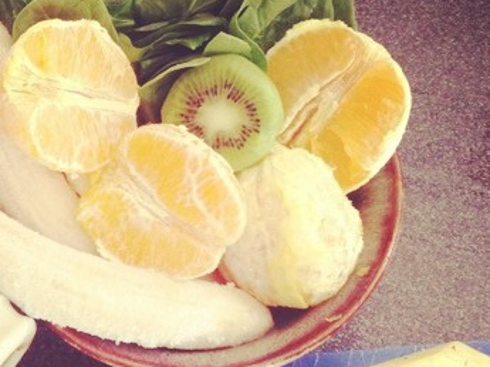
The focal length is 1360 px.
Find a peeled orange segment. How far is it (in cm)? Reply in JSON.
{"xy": [340, 97], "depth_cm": 52.4}
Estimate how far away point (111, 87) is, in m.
0.51
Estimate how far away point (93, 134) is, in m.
0.51
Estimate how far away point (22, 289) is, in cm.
50.2
